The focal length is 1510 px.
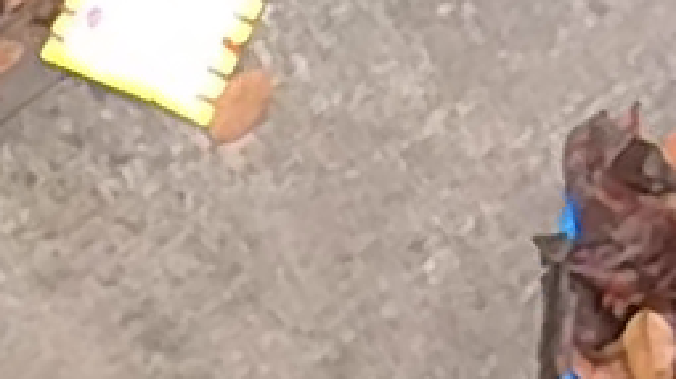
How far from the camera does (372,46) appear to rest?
142.2cm

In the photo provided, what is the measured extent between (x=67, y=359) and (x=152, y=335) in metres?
0.078

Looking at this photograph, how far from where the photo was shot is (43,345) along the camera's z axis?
53.38 inches

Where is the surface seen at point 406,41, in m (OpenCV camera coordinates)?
(0.065, -0.140, 1.425)

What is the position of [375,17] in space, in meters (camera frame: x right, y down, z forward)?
(0.035, -0.163, 1.429)

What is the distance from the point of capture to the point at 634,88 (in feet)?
4.652

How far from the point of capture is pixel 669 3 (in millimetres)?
1427

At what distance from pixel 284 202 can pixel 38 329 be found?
24.7cm

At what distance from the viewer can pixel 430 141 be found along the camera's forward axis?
1.398m

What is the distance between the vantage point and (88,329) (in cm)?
135.9

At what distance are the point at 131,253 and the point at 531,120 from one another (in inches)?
15.27

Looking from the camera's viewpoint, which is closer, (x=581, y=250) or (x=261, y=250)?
(x=581, y=250)

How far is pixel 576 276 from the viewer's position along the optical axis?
0.953 metres

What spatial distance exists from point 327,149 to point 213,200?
0.375ft

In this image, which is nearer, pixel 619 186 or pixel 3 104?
pixel 619 186

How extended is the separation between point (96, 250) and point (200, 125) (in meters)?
0.148

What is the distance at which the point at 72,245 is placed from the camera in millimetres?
1378

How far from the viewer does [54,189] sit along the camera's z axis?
1390mm

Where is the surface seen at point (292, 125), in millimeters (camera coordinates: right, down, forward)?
(-42, -59, 1404)

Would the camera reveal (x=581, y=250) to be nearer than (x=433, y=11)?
Yes

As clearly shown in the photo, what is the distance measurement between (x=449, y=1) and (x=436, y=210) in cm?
20.5
